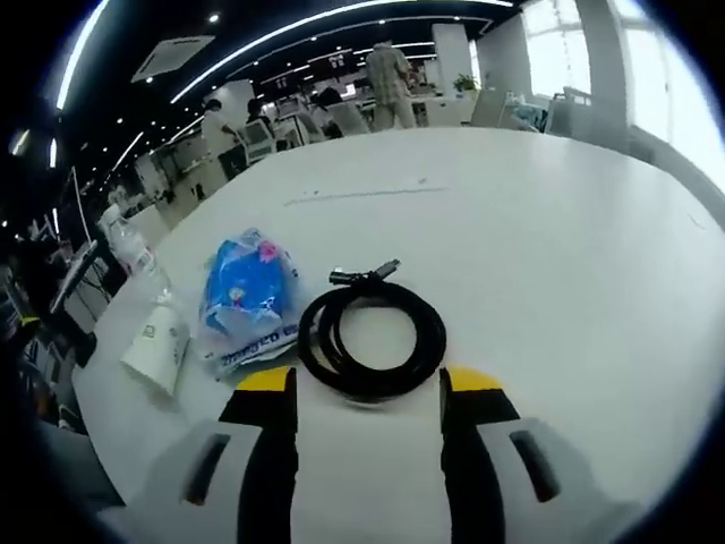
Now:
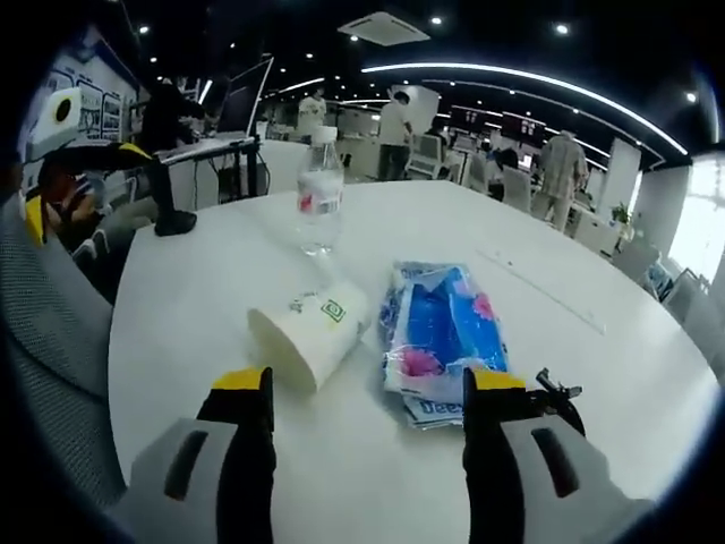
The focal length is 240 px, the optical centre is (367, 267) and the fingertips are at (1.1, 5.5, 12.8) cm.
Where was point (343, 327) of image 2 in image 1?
[160, 338]
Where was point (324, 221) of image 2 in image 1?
[150, 271]
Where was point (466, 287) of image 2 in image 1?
[245, 247]
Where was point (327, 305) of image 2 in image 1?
[145, 330]
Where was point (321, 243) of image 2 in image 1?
[162, 286]
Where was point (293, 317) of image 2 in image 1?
[131, 350]
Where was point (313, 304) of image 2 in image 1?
[138, 334]
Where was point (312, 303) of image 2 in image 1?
[138, 334]
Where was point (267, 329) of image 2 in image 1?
[130, 368]
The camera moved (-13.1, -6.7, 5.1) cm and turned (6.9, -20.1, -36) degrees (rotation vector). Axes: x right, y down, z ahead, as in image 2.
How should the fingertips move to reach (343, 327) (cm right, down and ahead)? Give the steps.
Same point in image 1: (160, 338)
Lens distortion: too large to triangulate
Depth by eye ≈ 16.8 cm
Right of the camera = (x - centre x) · depth / focal length = (343 - 367) · 16.8 / 240 = -1.7 cm
Down from the camera = (y - centre y) · depth / focal length = (327 - 267) · 16.8 / 240 = 4.2 cm
From the fingertips = (right, down, depth) - fingertips = (-1.7, 4.2, 16.8) - (1.1, 5.5, 12.8) = (-2.8, -1.3, 4.0) cm
Would closing now pinch that exact spot? no
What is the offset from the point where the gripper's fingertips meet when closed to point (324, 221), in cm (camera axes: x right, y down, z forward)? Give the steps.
Same point in image 1: (150, 271)
Lens distortion: too large to triangulate
Depth by eye ≈ 30.4 cm
Right of the camera ≈ -5.6 cm
Down from the camera ≈ -6.0 cm
From the fingertips = (right, down, depth) - fingertips = (-5.6, -6.0, 30.4) - (1.1, 5.5, 12.8) = (-6.7, -11.5, 17.6) cm
Would closing now pinch that exact spot? no
